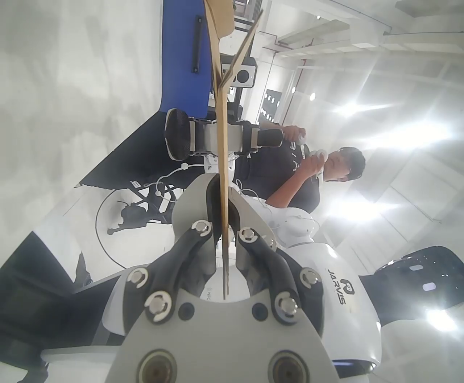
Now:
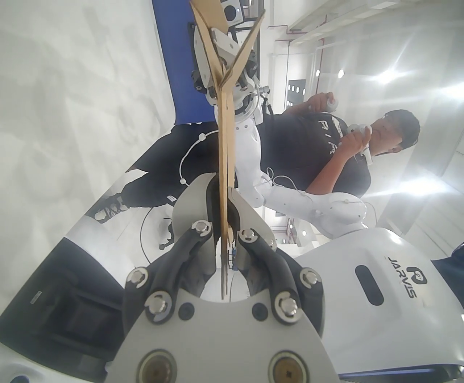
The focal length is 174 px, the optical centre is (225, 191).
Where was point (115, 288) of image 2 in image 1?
[59, 273]
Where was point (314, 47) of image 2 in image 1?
[295, 64]
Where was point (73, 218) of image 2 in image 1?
[52, 204]
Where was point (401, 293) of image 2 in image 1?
[334, 300]
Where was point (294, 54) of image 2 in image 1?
[277, 66]
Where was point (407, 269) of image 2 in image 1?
[341, 280]
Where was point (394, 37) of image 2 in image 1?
[365, 76]
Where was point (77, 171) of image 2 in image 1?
[63, 153]
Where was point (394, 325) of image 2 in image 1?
[326, 324]
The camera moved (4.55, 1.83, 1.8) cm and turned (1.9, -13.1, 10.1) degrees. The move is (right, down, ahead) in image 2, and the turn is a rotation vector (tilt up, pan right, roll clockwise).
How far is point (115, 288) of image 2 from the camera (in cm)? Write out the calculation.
In image 1: (59, 273)
Lens distortion: too large to triangulate
Estimated depth ≈ 67.8 cm
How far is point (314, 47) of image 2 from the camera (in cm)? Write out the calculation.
In image 1: (295, 64)
Lens distortion: too large to triangulate
Estimated depth ≈ 599.3 cm
